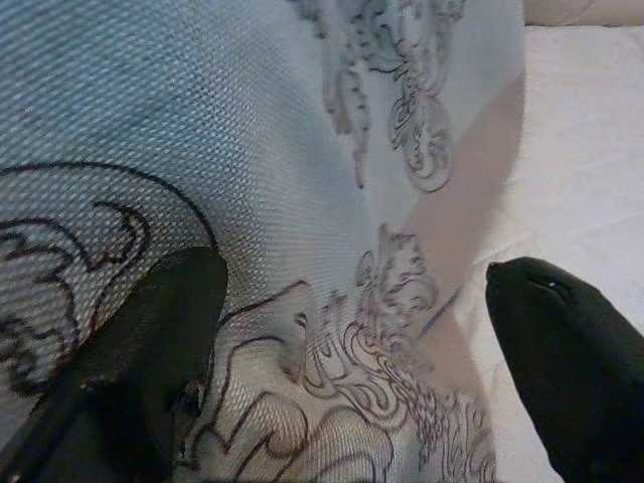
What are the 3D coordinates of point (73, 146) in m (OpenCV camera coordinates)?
(-0.049, -0.018, 0.078)

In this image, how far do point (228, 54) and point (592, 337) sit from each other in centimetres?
9.8

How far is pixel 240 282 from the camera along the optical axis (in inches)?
4.41

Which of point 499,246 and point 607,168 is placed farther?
point 607,168

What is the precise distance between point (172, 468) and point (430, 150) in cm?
27.3

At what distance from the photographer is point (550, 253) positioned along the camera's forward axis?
0.356m

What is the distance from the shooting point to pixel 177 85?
0.296ft

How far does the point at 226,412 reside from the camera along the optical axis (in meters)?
0.101

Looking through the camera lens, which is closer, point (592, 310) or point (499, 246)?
point (592, 310)

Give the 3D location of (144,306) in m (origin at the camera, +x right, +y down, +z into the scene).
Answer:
(-0.031, 0.011, 0.070)

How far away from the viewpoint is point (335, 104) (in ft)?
0.523

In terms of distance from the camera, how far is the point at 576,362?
0.224 feet

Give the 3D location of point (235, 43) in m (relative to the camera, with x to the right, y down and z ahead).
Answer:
(-0.023, -0.050, 0.103)

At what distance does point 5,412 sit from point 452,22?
322mm

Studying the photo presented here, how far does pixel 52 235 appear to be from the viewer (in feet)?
0.255

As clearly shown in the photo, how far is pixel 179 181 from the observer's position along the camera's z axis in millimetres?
94

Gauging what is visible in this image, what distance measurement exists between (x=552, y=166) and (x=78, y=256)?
496 mm

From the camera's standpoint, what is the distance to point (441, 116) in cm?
31.2

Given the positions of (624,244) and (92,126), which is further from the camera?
(624,244)

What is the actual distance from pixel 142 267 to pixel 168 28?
0.170ft

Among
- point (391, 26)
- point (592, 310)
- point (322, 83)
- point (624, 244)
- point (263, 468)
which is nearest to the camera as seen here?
point (592, 310)

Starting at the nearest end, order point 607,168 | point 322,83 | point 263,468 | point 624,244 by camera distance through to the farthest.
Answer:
point 263,468 < point 322,83 < point 624,244 < point 607,168

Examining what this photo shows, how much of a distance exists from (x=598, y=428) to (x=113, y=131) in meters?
0.102
